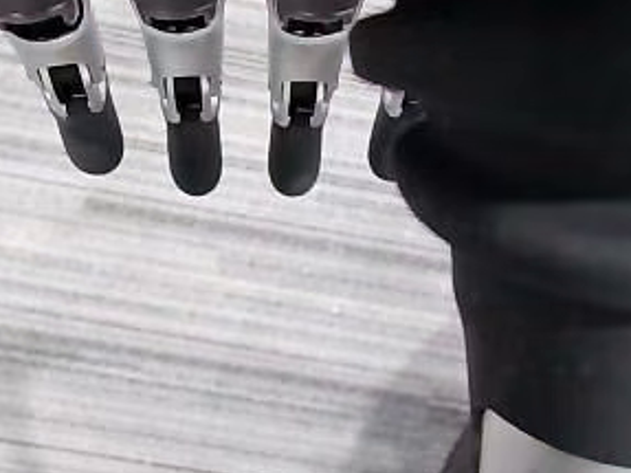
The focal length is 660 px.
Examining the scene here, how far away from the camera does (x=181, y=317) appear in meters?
0.592

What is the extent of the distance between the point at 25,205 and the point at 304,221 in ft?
0.854

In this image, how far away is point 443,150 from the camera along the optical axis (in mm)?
66

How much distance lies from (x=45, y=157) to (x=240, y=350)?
26.1 centimetres

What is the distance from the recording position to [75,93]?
161mm

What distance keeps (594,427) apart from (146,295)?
0.563 metres

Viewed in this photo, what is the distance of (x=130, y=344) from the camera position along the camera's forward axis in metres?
0.577

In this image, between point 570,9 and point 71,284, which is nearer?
point 570,9

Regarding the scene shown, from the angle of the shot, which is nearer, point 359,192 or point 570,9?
point 570,9

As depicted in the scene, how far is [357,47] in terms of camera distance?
0.073 metres

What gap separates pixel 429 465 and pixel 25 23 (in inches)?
20.75

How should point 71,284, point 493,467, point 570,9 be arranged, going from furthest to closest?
point 71,284 > point 493,467 > point 570,9

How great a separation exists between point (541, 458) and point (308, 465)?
0.523 m

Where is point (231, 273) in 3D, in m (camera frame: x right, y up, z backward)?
(-0.078, -0.035, -0.614)

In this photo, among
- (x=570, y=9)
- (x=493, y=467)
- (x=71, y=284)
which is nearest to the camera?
(x=570, y=9)

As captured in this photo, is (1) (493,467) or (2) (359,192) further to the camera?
(2) (359,192)

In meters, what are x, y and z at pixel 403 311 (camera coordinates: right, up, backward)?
(0.081, -0.071, -0.625)

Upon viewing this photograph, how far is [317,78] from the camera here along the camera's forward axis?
0.171 metres

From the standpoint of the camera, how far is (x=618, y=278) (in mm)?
57

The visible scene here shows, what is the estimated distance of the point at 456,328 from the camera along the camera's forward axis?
62.7cm

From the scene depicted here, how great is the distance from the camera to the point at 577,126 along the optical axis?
0.177ft

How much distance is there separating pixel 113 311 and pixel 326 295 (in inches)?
7.71

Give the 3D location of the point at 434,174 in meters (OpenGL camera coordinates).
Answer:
(0.011, 0.006, -0.066)
